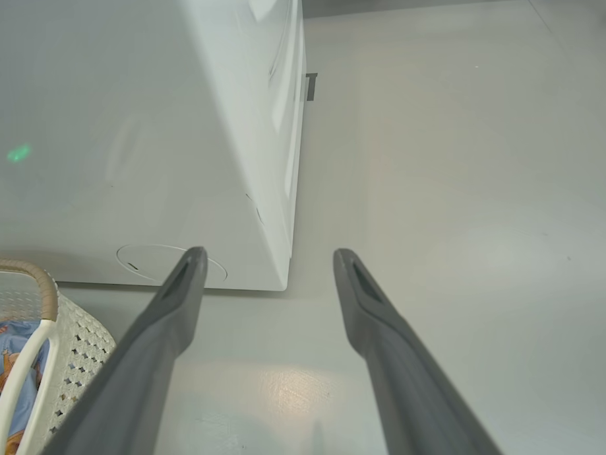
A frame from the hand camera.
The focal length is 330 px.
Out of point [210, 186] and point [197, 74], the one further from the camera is point [210, 186].
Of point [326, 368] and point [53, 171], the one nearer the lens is point [53, 171].
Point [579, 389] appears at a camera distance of 0.32 meters.
